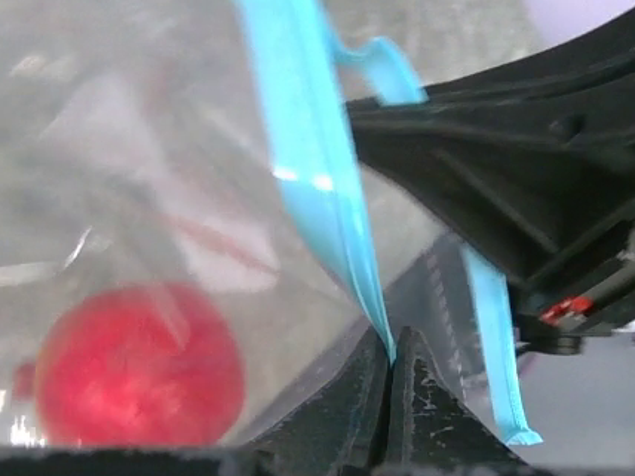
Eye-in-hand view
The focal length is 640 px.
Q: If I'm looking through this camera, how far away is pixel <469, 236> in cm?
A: About 19.9cm from the camera.
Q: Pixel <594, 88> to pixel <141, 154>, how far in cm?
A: About 29.1cm, straight-line.
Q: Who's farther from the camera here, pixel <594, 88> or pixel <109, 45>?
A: Pixel <109, 45> is further away.
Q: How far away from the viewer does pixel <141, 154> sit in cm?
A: About 38.8cm from the camera.
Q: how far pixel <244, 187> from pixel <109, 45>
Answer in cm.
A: Just about 11.0cm.
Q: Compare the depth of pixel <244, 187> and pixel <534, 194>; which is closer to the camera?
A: It's pixel <534, 194>.
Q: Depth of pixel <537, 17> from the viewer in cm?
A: About 65.2cm.
